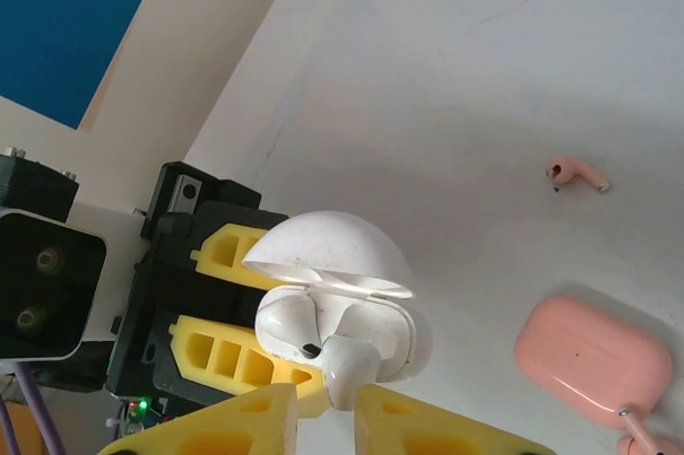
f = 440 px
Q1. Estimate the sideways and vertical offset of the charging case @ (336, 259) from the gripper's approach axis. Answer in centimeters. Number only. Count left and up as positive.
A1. -0.2, +2.3

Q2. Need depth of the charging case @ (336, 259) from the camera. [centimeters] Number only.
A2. 10.4

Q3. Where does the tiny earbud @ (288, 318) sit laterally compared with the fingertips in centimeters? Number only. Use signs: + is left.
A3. +1.0

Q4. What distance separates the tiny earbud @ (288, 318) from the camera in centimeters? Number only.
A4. 11.3

